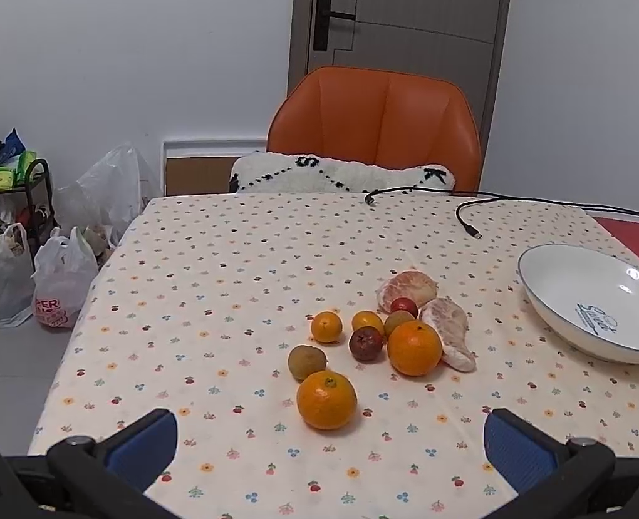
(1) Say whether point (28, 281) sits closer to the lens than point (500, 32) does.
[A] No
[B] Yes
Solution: B
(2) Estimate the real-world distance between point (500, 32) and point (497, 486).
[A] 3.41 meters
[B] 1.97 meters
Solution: B
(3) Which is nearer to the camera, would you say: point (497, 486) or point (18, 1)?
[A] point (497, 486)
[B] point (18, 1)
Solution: A
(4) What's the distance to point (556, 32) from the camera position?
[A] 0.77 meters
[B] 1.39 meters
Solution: B
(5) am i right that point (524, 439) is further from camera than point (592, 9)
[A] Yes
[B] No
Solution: B
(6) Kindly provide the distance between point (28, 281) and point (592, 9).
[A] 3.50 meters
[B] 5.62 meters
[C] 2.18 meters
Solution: C
